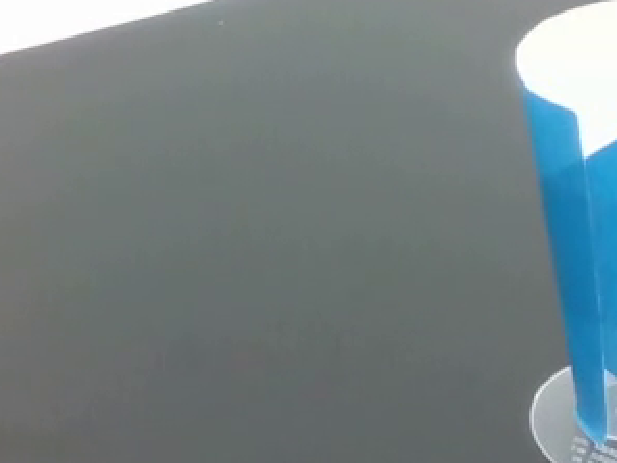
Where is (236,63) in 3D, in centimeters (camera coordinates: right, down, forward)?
(-3.4, -8.1, 60.8)

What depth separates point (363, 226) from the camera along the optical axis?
0.491m

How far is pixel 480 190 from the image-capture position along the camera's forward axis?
1.647 ft

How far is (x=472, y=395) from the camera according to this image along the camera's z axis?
40.8 cm

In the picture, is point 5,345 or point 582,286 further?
point 5,345

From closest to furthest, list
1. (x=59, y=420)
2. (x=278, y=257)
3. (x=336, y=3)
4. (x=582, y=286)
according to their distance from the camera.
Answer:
1. (x=582, y=286)
2. (x=59, y=420)
3. (x=278, y=257)
4. (x=336, y=3)

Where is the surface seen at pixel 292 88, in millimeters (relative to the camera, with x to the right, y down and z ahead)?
(-7, -66, 584)

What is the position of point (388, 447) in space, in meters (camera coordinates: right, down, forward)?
(0.025, 0.067, 0.393)

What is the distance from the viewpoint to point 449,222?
1.595ft

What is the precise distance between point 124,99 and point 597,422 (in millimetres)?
298

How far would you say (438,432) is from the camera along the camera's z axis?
39.6 cm

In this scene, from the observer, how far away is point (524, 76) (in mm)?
307

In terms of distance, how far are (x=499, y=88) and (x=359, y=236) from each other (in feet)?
0.401

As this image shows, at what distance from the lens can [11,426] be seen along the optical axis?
1.375ft

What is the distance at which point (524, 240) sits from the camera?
472 millimetres

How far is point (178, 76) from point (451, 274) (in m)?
0.205

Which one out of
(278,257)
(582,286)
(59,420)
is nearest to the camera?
(582,286)

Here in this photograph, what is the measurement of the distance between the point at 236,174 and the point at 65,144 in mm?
86

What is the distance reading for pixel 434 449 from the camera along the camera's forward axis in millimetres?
391

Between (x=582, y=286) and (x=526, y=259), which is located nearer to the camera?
(x=582, y=286)

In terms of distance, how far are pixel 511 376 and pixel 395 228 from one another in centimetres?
9.4

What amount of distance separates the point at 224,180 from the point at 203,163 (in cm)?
1.7

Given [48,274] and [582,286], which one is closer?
[582,286]
